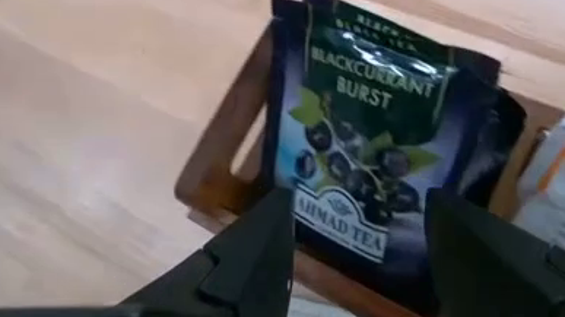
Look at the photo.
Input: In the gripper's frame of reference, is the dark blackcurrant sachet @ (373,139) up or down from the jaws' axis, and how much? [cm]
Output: up 0.8 cm
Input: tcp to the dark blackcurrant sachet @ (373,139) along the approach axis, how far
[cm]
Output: 2.2 cm
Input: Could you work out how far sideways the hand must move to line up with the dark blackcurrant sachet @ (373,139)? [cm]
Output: right 0.4 cm
